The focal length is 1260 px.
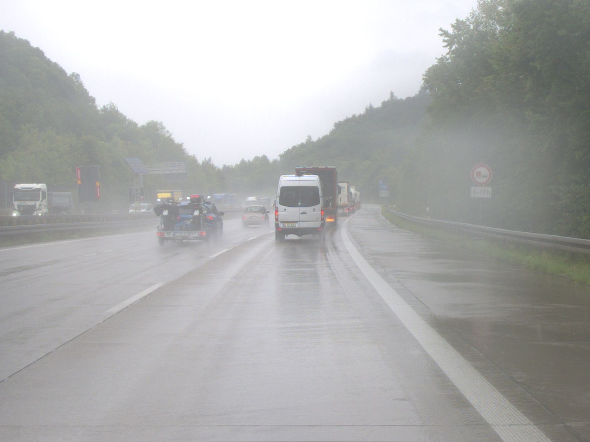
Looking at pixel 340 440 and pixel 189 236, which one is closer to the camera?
pixel 340 440

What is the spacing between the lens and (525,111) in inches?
2101

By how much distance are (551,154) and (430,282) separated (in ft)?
22.8

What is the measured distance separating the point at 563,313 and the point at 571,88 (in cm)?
778

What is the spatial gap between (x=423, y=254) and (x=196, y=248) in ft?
26.2

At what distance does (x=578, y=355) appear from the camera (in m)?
43.7

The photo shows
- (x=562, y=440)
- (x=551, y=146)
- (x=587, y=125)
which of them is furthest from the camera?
(x=551, y=146)

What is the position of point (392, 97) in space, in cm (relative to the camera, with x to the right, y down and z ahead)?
(342, -433, 4436)

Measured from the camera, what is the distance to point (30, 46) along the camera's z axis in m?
45.0

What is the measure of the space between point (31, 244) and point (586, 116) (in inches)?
788

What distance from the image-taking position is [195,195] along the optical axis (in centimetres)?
4475

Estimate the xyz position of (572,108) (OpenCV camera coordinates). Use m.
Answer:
(9.62, -3.87, 43.76)

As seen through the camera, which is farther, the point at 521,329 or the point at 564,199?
the point at 564,199

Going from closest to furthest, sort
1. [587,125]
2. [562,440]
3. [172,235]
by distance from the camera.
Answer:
[562,440] < [587,125] < [172,235]

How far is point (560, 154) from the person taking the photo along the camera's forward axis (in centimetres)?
4653

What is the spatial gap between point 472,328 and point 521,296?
2036mm

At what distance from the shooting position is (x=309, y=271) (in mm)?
48474

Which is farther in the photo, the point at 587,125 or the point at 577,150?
the point at 577,150

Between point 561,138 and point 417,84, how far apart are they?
5.40m

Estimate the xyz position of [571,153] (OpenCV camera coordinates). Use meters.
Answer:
(9.57, -2.31, 43.65)

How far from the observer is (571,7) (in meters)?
36.4

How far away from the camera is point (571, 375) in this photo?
4349cm

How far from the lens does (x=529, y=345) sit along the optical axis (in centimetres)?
4379
